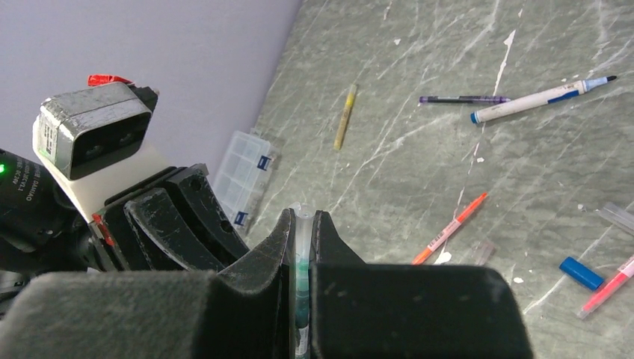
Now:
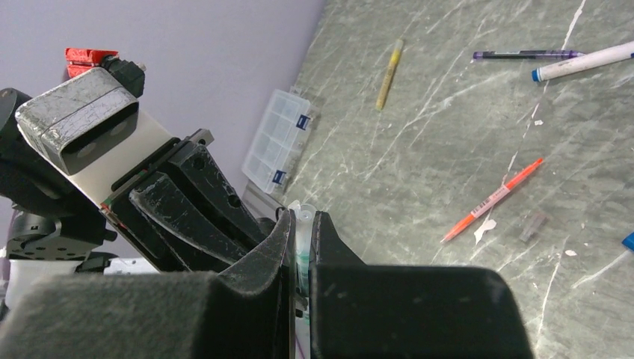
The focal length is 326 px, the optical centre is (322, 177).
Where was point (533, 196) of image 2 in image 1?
[481, 228]
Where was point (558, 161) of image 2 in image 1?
[499, 195]
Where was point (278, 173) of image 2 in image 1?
[240, 214]
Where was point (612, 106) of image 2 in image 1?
[538, 145]
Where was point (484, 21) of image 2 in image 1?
[427, 69]
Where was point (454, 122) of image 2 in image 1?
[407, 160]
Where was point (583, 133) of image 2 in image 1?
[518, 169]
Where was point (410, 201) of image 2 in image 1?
[371, 237]
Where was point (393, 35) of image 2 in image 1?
[347, 80]
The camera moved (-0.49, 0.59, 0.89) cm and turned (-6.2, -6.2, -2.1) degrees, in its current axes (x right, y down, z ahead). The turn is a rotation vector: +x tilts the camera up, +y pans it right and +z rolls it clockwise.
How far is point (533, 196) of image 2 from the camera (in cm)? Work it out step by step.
Same point in image 1: (481, 228)
Lens distortion: small
Corrected for the turn = (481, 228) rotated by (6.2, 6.2, 2.1) degrees = (523, 201)
Shift in x = 523 - 533 = -10 px
Pixels from centre = 523 - 322 = 201 px
Depth = (focal length * move right - pixels from centre * move ahead) / shift = (326 * (-0.49) - 201 * 0.89) / (-10) = (-159.74 - 178.89) / (-10) = -338.63 / (-10) = 33.9 cm
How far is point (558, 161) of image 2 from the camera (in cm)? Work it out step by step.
Same point in image 1: (499, 195)
Lens distortion: small
Corrected for the turn = (499, 195) rotated by (6.2, 6.2, 2.1) degrees = (547, 167)
Shift in x = 547 - 558 = -11 px
Pixels from centre = 547 - 322 = 225 px
Depth = (focal length * move right - pixels from centre * move ahead) / shift = (326 * (-0.49) - 225 * 0.89) / (-11) = (-159.74 - 200.25) / (-11) = -359.99 / (-11) = 32.7 cm
